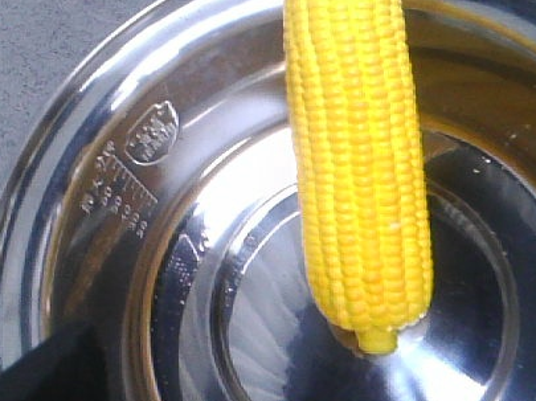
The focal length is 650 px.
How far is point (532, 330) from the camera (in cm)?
27.3
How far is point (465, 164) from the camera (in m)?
0.30
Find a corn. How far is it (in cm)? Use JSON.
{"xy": [351, 81], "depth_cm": 22.7}
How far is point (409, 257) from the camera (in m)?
0.24
